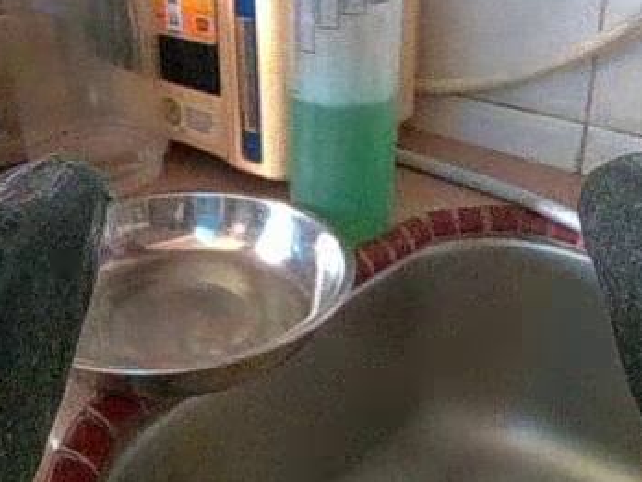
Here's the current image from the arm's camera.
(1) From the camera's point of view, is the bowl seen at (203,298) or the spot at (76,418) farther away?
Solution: bowl seen at (203,298)
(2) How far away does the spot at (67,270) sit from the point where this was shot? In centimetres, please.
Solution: 8.3
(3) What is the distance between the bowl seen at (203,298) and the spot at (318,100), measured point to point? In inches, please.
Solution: 4.6
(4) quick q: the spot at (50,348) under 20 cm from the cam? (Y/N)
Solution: Y
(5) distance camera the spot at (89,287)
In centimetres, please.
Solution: 9.3
